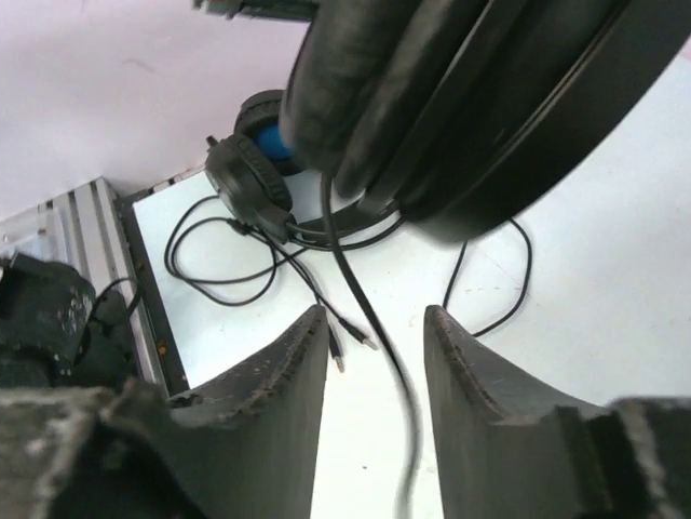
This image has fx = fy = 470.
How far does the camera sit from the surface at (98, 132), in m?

roughly 0.61m

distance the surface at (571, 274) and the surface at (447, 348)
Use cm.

roughly 37cm

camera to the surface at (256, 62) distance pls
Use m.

roughly 0.63m

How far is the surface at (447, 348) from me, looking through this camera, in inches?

roughly 4in

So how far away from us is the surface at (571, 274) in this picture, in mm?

roughly 420mm

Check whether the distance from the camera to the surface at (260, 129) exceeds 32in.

no

